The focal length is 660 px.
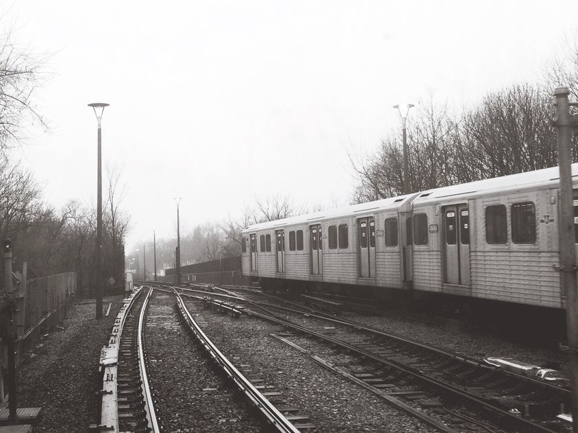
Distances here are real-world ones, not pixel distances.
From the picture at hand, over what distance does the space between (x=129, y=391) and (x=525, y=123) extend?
76.6 ft

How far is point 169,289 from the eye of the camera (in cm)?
3854

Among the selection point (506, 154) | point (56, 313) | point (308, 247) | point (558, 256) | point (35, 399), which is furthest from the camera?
point (506, 154)

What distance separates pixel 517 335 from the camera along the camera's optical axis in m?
13.7

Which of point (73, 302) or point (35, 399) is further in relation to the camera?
point (73, 302)

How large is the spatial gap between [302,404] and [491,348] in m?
5.44

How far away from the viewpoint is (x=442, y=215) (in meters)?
15.8

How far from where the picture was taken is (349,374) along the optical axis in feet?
32.9

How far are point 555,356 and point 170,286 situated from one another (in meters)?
34.7

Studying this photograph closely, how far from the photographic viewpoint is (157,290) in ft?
122

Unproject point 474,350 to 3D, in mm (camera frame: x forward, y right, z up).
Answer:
(12217, 3283, -2400)

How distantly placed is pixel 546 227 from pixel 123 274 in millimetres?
30482

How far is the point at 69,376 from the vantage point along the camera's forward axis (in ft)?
34.3

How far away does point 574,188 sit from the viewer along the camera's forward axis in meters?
11.6

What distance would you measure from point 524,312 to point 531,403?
683cm

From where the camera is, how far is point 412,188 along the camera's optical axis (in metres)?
32.7

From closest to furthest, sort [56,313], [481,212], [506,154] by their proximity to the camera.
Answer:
[481,212] < [56,313] < [506,154]

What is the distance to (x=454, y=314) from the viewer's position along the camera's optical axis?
56.2ft

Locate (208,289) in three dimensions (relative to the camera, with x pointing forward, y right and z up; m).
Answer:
(36.03, -4.41, -3.96)

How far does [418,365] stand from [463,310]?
6.10 metres

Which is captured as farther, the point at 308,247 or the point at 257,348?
the point at 308,247

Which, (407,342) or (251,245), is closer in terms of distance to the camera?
(407,342)

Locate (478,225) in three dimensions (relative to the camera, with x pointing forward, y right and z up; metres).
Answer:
(14.34, 3.95, -0.19)
